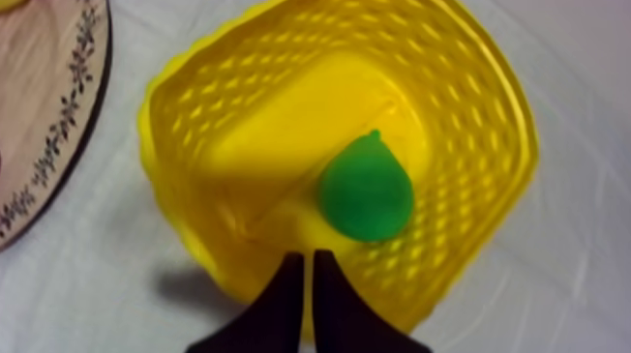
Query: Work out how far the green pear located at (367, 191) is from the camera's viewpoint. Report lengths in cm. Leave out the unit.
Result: 22.8
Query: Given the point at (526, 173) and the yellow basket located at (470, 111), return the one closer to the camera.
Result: point at (526, 173)
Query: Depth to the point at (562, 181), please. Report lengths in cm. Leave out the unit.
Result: 34.6
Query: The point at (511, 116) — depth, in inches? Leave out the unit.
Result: 9.0
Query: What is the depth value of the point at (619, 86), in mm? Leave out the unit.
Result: 353
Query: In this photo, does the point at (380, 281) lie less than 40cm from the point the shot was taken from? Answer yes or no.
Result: yes
